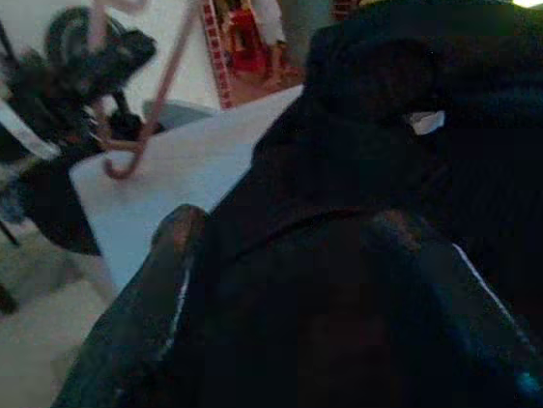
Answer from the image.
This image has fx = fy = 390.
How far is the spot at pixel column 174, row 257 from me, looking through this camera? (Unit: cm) 7.5 centimetres
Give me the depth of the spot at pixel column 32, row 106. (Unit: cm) 27.9 centimetres
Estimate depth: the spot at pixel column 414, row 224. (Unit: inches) 3.5 inches
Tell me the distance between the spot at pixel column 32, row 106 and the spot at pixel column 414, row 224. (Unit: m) 0.290 metres
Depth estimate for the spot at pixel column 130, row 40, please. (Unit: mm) 285 millimetres
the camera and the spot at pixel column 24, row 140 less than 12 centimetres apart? no
